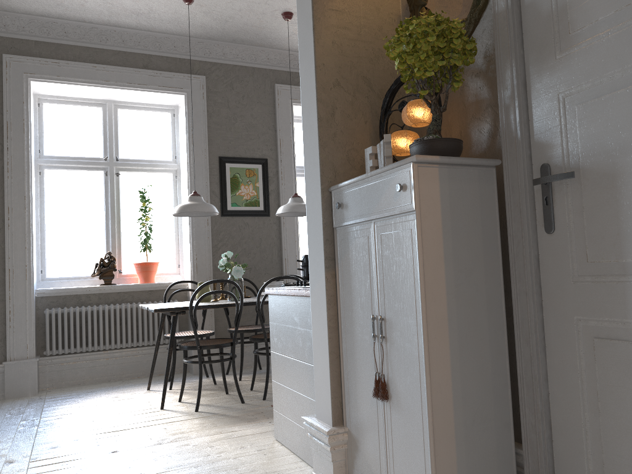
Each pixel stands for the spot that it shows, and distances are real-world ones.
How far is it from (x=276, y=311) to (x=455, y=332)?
1.45 meters

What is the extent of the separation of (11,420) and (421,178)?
3613mm

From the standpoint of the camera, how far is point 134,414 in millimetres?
3834

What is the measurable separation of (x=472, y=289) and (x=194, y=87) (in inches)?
176

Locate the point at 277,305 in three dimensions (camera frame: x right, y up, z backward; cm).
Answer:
(-34, -38, -301)

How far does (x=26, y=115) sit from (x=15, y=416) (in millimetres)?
2568

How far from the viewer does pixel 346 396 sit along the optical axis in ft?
7.37

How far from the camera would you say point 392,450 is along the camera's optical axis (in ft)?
6.31

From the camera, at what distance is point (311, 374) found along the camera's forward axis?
8.49ft

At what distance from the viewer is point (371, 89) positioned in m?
2.47

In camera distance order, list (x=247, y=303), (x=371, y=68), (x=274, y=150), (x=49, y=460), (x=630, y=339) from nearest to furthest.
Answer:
(x=630, y=339) < (x=371, y=68) < (x=49, y=460) < (x=247, y=303) < (x=274, y=150)

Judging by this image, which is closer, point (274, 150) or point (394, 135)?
point (394, 135)

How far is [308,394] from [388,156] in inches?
49.5

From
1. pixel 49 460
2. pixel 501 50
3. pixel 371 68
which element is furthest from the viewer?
pixel 49 460

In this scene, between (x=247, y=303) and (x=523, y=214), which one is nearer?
(x=523, y=214)

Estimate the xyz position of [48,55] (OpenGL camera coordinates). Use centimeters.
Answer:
(-265, 165, -497)

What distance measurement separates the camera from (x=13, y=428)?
3.63 meters

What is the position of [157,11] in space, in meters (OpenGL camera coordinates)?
(-1.62, 2.00, -4.84)

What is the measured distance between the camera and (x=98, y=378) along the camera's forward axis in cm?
512

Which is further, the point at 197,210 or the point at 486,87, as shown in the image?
the point at 197,210

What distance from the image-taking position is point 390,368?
6.32 ft

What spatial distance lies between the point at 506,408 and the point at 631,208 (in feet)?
2.56

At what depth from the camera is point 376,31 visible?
8.23 ft
